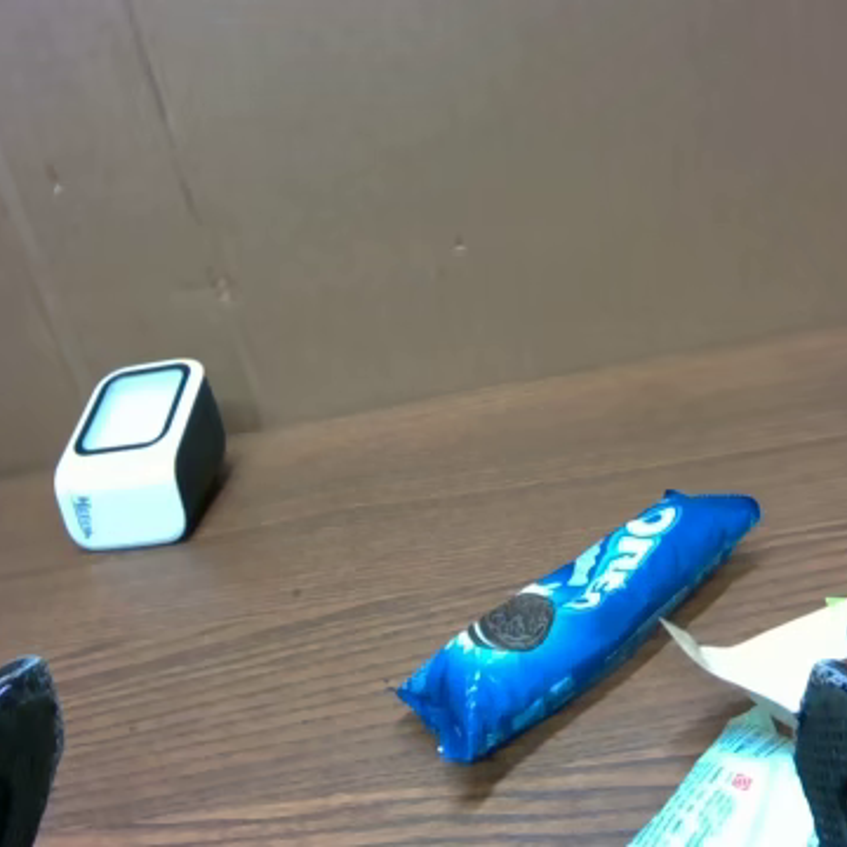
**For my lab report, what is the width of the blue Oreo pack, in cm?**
5.1 cm

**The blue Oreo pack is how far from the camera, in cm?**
31.6 cm

